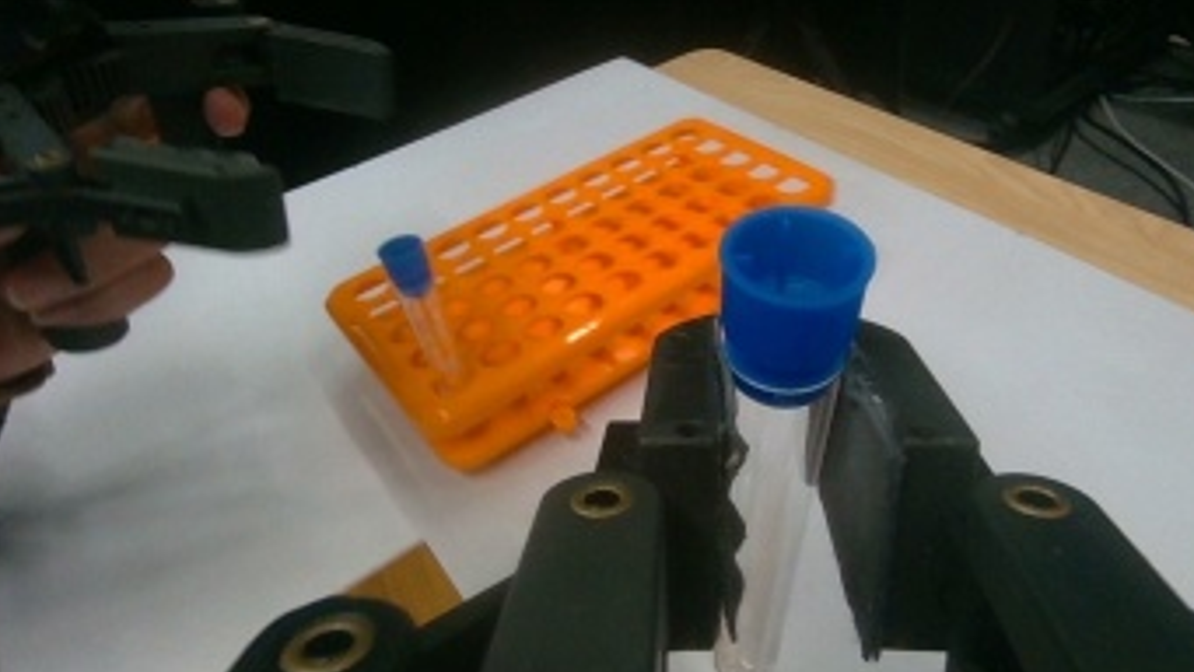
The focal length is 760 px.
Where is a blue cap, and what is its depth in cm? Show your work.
Position in the image: (796, 250)
Opposite edges: (798, 208), (798, 404)
Size in the image = 404 - 208 = 196 px
Actual size ~ 1.9 cm
Depth = focal length * actual size / size in the image = 760 * 1.9 / 196 = 7.4 cm
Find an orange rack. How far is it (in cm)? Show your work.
Position in the image: (579, 267)
Opposite edges: (390, 388), (825, 178)
Size in the image = sqrt((825 - 390)**2 + (388 - 178)**2) = 483 px
Actual size ~ 23.7 cm
Depth = focal length * actual size / size in the image = 760 * 23.7 / 483 = 37.3 cm
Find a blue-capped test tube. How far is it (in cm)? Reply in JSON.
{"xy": [404, 250], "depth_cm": 27.3}
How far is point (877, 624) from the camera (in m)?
0.081
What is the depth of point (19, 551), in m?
0.333
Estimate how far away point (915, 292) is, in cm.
40.4
